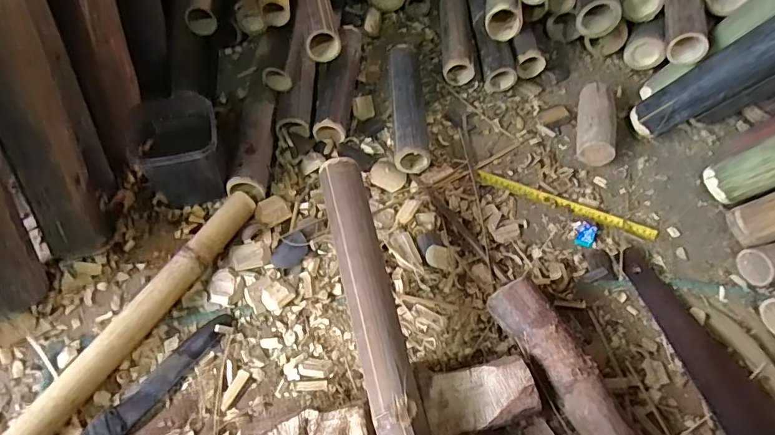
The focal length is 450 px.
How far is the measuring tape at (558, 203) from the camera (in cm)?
73.0
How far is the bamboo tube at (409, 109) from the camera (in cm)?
78.7
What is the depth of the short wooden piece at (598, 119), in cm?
79.0
